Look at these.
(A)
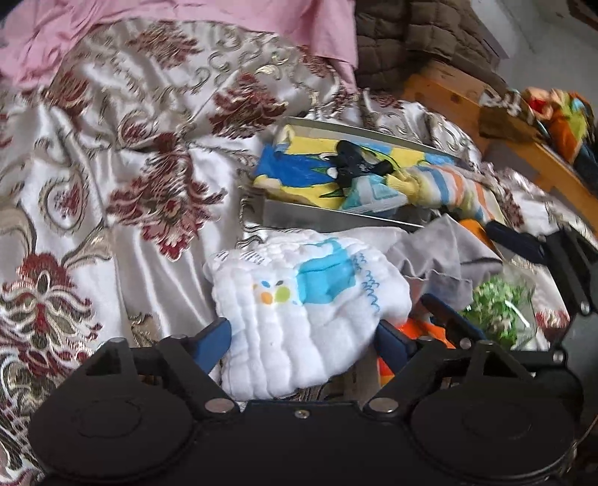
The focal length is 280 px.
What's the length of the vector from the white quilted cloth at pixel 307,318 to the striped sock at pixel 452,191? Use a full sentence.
The white quilted cloth at pixel 307,318 and the striped sock at pixel 452,191 sit about 8.9 inches from each other.
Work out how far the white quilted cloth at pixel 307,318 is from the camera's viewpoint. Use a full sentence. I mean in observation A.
The z-distance from the camera to the white quilted cloth at pixel 307,318 is 6.1 inches.
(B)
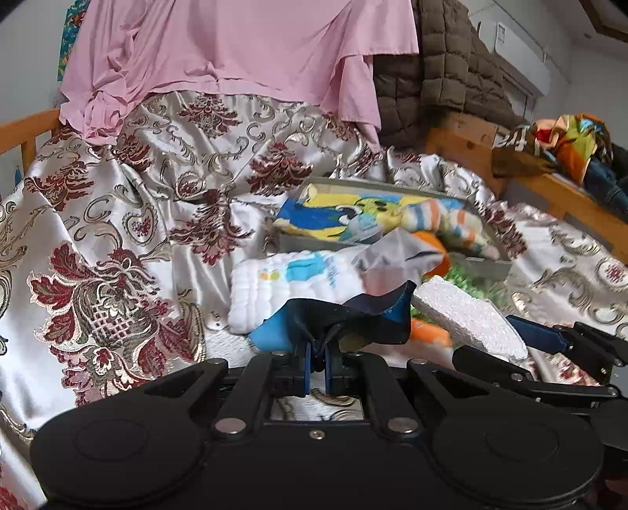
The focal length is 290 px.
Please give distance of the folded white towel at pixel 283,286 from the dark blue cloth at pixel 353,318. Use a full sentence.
The distance from the folded white towel at pixel 283,286 to the dark blue cloth at pixel 353,318 is 4.9 inches.
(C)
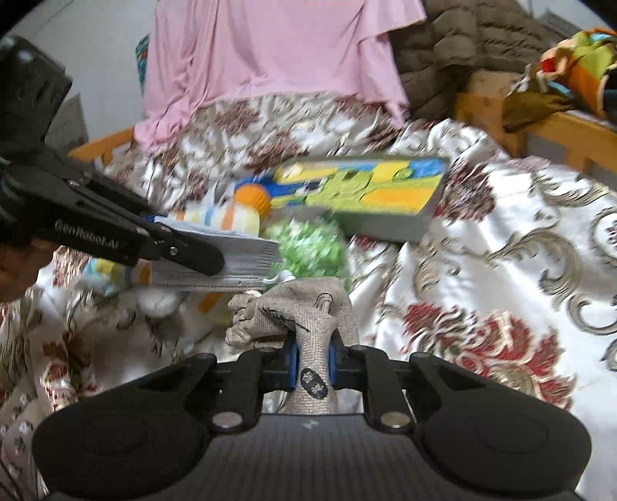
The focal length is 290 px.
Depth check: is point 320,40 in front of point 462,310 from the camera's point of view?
No.
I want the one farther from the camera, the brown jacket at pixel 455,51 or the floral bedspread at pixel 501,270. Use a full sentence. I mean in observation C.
Comparing the brown jacket at pixel 455,51 with the floral bedspread at pixel 501,270, the object at greater depth is the brown jacket.
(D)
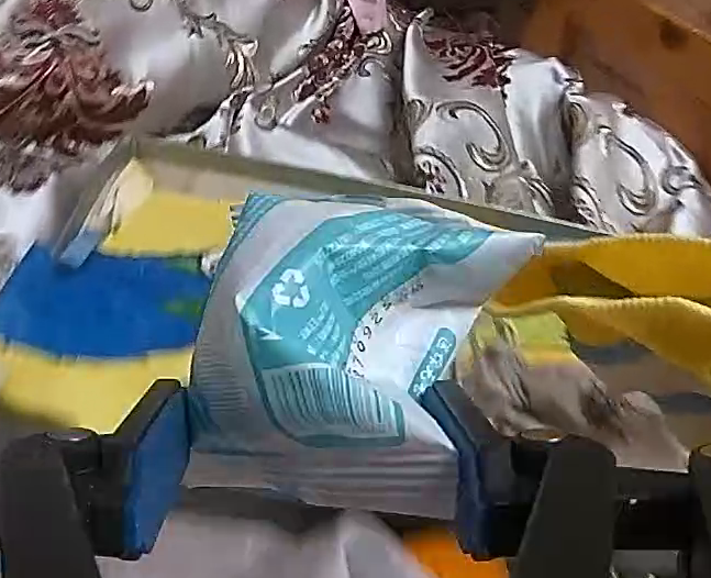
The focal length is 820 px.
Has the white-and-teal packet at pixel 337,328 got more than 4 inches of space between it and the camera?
Yes.
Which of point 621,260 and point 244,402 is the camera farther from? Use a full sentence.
Comparing point 621,260 with point 244,402, the object at greater depth is point 621,260.
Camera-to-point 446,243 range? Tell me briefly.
The distance from the camera to point 446,243 is 6.2 inches.
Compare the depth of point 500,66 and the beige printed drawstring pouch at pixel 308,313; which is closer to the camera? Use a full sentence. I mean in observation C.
For point 500,66 versus the beige printed drawstring pouch at pixel 308,313, closer to the camera is the beige printed drawstring pouch at pixel 308,313.
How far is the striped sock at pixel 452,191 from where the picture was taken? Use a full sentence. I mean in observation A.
From where the picture was taken, the striped sock at pixel 452,191 is about 10.6 inches away.
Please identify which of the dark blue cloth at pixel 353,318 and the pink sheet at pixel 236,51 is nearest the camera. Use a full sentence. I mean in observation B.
Depth-wise, of the dark blue cloth at pixel 353,318 and the pink sheet at pixel 236,51, the nearer is the dark blue cloth.
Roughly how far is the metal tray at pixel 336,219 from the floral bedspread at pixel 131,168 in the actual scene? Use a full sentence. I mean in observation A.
The floral bedspread at pixel 131,168 lies at a distance from the metal tray at pixel 336,219 of about 9.7 inches.
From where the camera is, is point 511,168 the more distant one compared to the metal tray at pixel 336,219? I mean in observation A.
Yes.
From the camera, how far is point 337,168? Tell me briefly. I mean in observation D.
The distance between the lens and point 337,168 is 23.6 inches.
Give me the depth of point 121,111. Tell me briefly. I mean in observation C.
The camera sees point 121,111 at a depth of 44.2 inches.
